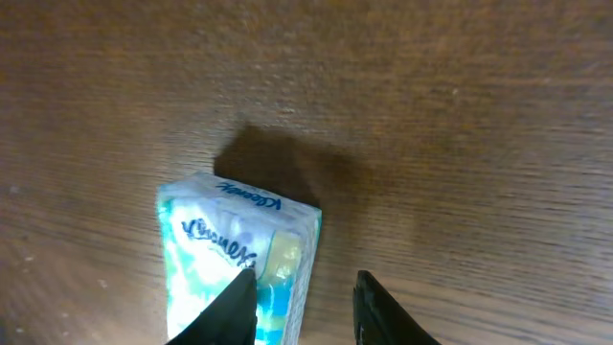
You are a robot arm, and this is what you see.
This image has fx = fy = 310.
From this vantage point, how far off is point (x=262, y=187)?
approximately 12.1 cm
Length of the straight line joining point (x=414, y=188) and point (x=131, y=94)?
approximately 12.0 cm
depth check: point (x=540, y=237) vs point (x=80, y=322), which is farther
point (x=80, y=322)
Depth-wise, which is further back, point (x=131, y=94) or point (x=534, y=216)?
point (x=131, y=94)
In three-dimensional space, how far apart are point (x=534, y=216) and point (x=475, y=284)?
approximately 2.9 cm
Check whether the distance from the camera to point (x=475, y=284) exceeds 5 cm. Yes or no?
yes
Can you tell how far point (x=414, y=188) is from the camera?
approximately 9.8 cm
